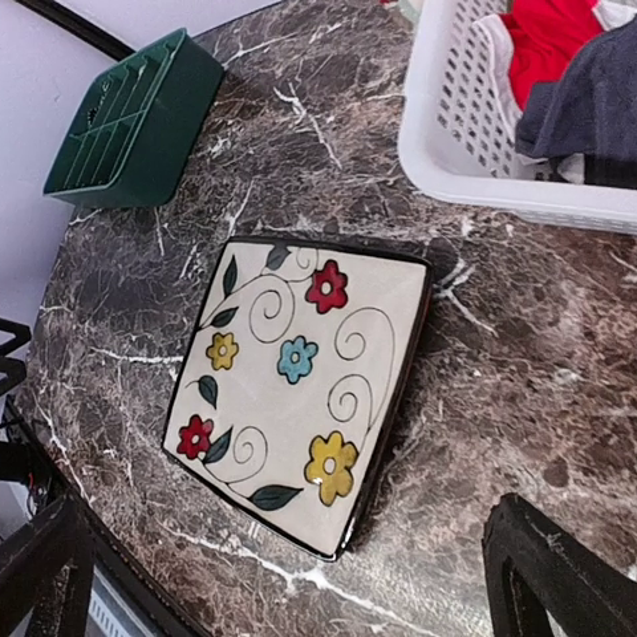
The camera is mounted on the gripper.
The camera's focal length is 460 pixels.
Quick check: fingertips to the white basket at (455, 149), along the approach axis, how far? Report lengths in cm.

In the pointing direction, the distance still to close between the jaws and the white basket at (455, 149) is 17.6 centimeters.

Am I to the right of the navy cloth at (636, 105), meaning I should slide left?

no

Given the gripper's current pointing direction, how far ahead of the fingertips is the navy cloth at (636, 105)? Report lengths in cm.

In the pointing direction, the distance still to close between the jaws and the navy cloth at (636, 105) is 14.0 centimeters.

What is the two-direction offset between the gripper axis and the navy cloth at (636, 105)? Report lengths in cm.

To line the gripper up with the navy cloth at (636, 105) in its own frame, it should move 18.2 centimeters right and 11.4 centimeters up.

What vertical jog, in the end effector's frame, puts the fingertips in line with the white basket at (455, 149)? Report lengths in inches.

The gripper's vertical error to the white basket at (455, 149), expressed in its own frame, is 2.9 inches up.

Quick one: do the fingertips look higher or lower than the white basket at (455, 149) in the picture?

In the picture, the fingertips appear lower than the white basket at (455, 149).

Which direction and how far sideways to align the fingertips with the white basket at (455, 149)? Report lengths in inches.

The arm's lateral step to align the jaws with the white basket at (455, 149) is 3.5 inches right.

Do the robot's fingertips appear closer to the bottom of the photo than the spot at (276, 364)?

Yes.

